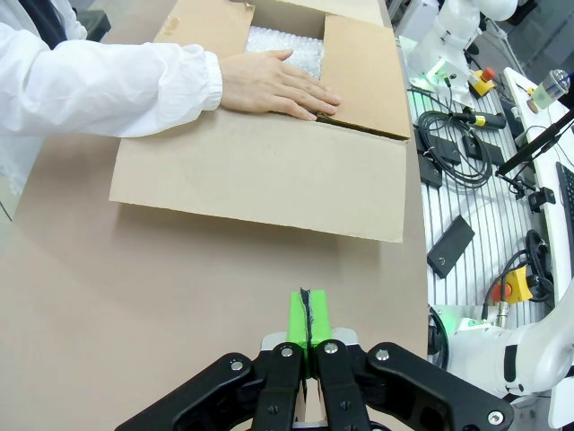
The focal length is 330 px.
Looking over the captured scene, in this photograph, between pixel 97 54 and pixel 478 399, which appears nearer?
pixel 478 399

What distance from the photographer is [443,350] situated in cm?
50.4

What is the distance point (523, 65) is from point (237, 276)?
12.829 ft

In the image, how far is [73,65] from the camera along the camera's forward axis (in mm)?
237

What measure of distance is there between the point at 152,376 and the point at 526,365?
493mm

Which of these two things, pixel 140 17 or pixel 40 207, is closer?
pixel 40 207

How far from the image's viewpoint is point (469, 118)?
29.93 inches

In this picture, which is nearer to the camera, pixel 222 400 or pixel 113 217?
pixel 222 400

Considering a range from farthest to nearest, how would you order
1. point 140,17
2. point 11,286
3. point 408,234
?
point 140,17, point 408,234, point 11,286

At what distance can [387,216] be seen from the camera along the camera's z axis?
0.35 m

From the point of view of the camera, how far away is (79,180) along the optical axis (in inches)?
14.97

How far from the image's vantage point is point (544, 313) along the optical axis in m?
0.62

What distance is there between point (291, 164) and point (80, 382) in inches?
13.93

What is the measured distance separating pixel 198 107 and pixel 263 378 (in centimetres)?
28.4

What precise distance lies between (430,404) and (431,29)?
3.061 ft

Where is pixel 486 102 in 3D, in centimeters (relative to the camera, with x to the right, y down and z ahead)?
(65.7, -37.8, 86.9)

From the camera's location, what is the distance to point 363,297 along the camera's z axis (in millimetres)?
405

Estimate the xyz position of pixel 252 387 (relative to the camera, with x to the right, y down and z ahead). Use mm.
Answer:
(-10, 52, 91)

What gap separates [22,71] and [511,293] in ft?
2.90

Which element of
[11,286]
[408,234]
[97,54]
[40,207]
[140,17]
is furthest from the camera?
[140,17]

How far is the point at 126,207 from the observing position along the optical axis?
383 millimetres

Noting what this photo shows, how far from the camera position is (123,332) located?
32.9 cm

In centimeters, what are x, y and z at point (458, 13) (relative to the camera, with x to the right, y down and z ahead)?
(44.1, -52.0, 62.2)
